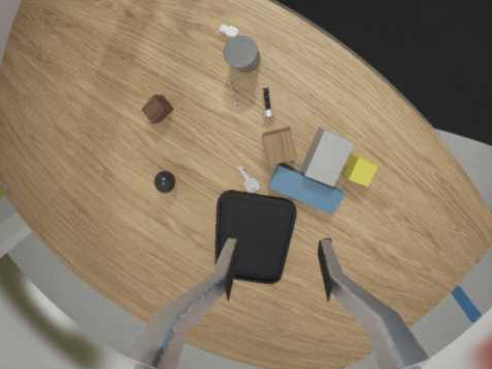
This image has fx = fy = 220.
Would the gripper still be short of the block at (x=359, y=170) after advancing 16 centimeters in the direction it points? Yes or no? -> yes
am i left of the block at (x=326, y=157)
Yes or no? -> yes
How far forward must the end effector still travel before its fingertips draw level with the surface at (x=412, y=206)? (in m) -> about 0.289 meters
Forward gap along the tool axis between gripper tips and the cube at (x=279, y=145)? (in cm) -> about 23.9 centimeters
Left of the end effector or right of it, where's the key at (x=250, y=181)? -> left
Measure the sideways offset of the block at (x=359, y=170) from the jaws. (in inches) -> right: 5.3 inches
